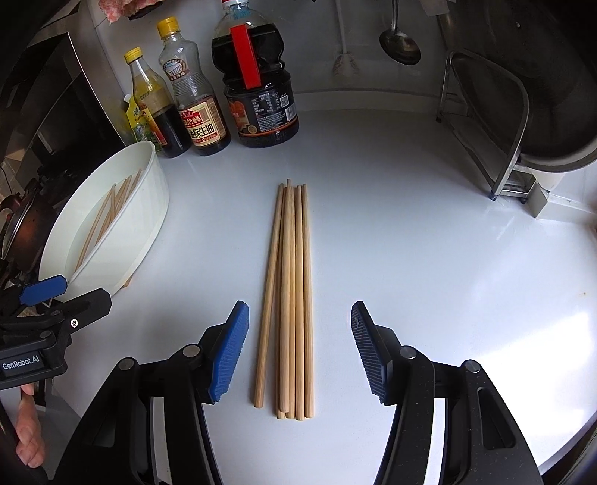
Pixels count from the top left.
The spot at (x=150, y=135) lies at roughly 385 millimetres from the camera.
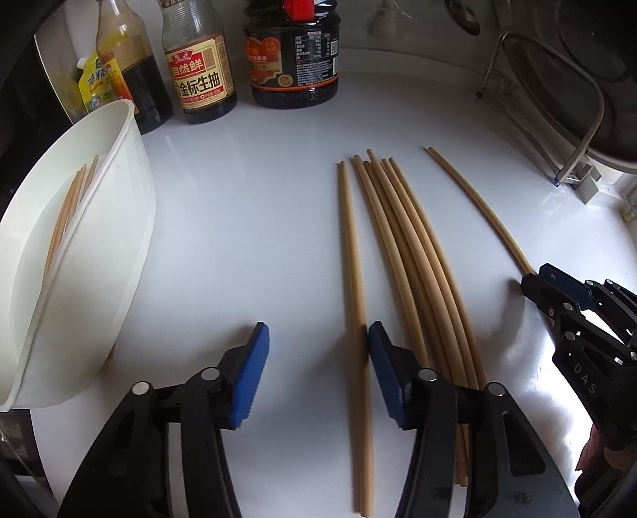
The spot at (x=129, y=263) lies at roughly 113 millimetres from the camera.
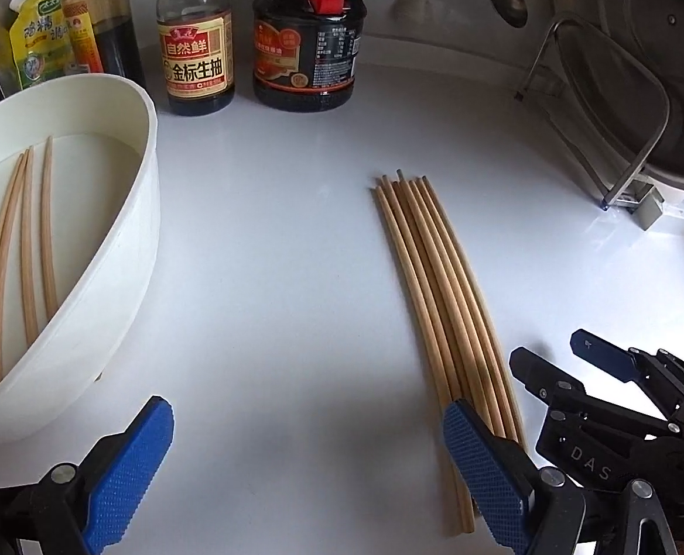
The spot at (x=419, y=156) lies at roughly 302 millimetres from the camera.
